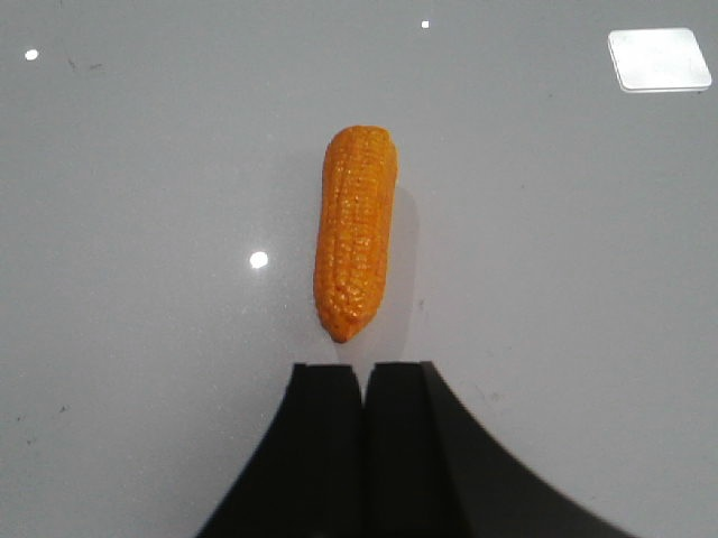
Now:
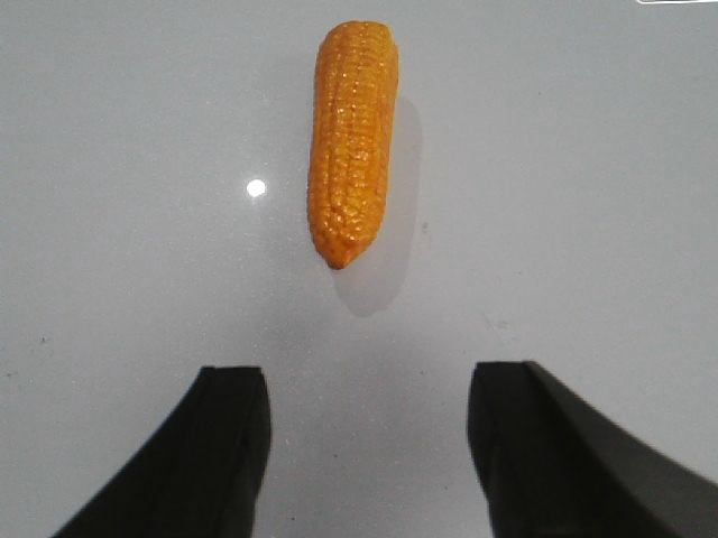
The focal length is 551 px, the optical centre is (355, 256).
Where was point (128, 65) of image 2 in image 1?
[154, 157]
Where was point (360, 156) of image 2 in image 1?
[362, 241]
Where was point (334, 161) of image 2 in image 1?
[339, 246]
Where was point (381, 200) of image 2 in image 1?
[382, 280]
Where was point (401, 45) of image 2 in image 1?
[398, 143]
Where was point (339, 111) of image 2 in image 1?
[344, 202]
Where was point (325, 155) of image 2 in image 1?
[331, 240]
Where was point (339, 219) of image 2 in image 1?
[343, 297]
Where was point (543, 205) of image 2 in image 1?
[528, 287]
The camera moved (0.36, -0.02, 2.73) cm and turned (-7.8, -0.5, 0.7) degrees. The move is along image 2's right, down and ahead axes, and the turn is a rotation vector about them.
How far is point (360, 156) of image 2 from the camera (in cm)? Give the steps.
Same point in image 1: (362, 241)
Lens distortion: small
With the camera's turn undone = (362, 241) rotated by (7.8, 0.5, -0.7) degrees = (366, 165)
Disparity in y = 165 − 156 = 9 px, too small to triangulate
Depth ≈ 26.0 cm
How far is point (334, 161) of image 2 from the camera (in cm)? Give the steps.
Same point in image 1: (339, 246)
Lens distortion: small
With the camera's turn undone = (339, 246) rotated by (7.8, 0.5, -0.7) degrees = (343, 170)
Disparity in x = 343 − 334 = 9 px, too small to triangulate
Depth ≈ 25.9 cm
